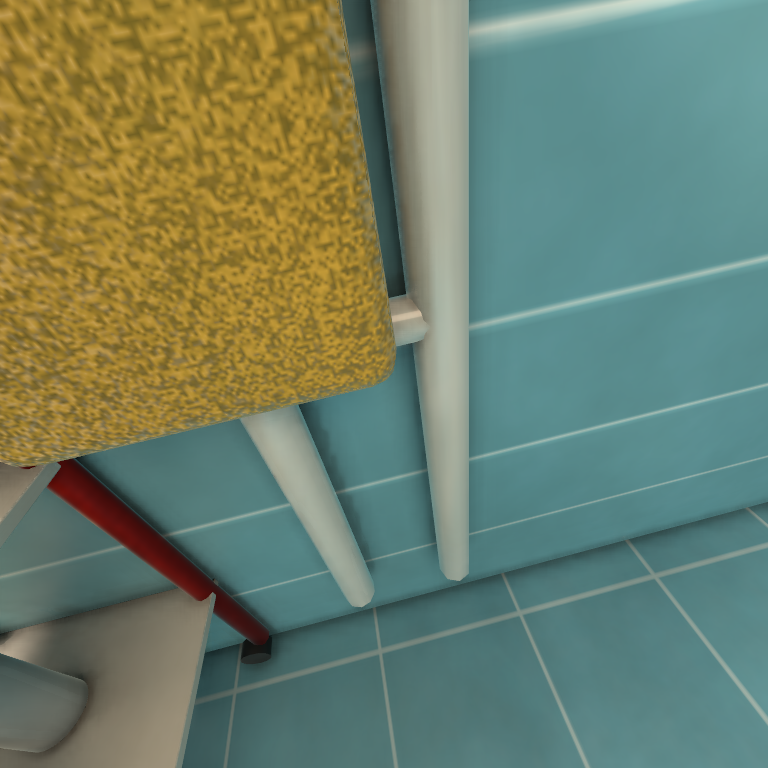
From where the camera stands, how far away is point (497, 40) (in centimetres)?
22.5

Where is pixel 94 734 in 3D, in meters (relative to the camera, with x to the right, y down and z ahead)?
(-0.368, 0.446, 0.427)

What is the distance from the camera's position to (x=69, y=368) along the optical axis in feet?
0.650

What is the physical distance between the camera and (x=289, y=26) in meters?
0.132

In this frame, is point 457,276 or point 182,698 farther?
point 182,698

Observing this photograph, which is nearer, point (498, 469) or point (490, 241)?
point (490, 241)

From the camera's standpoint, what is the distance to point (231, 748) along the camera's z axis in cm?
61.1

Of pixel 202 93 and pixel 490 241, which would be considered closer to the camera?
pixel 202 93

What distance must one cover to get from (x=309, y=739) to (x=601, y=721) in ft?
1.663

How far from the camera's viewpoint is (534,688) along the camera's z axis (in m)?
0.610

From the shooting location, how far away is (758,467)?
2.215 feet

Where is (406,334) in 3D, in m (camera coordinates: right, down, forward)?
(0.019, -0.042, 0.288)

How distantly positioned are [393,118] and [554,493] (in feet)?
1.977

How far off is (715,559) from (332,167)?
104.1 centimetres

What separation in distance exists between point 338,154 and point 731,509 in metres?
1.110

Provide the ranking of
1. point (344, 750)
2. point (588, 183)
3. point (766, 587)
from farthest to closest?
point (766, 587) → point (344, 750) → point (588, 183)

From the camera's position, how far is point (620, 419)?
0.498 meters

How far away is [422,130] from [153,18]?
135mm

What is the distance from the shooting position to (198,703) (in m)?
0.668

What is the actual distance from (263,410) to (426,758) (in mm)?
707

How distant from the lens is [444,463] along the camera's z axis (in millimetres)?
400

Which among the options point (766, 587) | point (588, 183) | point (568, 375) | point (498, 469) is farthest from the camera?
point (766, 587)

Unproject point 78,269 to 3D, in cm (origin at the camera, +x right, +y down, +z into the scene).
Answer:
(-15.4, -5.8, 16.9)
